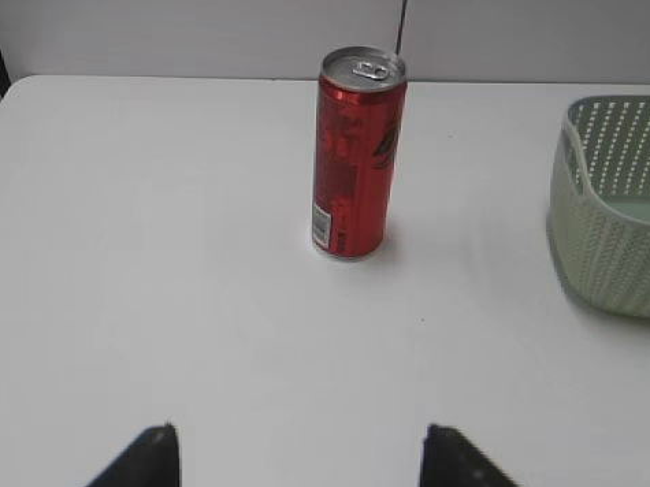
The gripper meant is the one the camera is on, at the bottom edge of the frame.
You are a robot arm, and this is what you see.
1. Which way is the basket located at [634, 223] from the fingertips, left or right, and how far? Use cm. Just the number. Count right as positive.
20.9
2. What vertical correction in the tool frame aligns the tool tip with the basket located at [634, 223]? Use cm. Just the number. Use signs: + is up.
-3.0
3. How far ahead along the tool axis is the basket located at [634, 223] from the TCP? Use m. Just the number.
0.305
